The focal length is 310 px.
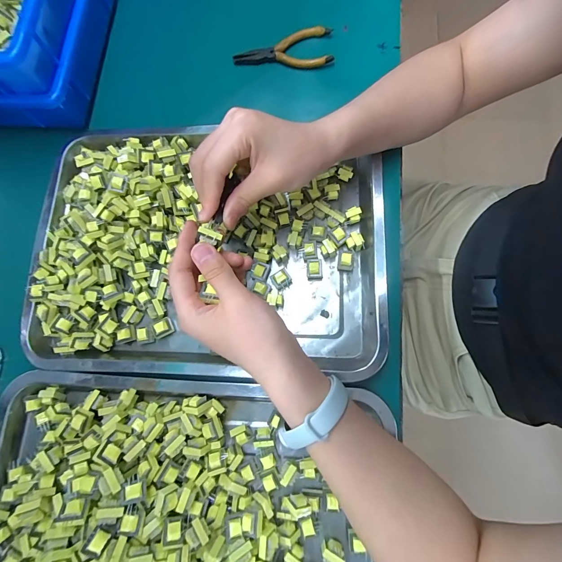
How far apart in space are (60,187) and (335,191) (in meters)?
0.330

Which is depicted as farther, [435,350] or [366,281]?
[435,350]

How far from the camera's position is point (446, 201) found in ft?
1.524

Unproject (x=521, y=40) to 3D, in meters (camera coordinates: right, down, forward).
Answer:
(0.215, -0.215, 0.278)

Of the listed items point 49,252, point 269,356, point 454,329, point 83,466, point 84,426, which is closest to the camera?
point 269,356

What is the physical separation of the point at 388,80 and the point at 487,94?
4.27 inches

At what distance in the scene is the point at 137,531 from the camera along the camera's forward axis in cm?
25.5

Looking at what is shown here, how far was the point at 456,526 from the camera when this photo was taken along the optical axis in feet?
0.732

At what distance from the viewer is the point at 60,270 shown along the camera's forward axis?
13.23 inches

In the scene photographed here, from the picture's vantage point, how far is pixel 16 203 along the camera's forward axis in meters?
0.482

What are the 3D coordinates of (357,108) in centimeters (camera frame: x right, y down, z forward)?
(7.0, -15.8, 28.6)

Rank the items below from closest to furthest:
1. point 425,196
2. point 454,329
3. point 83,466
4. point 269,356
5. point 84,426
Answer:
point 269,356 → point 83,466 → point 84,426 → point 454,329 → point 425,196

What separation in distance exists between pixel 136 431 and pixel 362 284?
0.871ft

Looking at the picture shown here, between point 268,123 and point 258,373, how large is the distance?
188mm

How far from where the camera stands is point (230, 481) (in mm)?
284

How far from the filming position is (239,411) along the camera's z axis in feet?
1.055

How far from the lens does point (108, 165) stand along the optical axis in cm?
35.6

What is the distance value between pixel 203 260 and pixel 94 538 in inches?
8.95

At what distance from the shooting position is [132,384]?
1.023ft

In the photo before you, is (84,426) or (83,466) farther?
(84,426)

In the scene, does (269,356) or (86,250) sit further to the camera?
(86,250)

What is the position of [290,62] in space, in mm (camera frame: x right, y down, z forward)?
(12, -277, 395)

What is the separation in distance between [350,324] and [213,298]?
153 mm
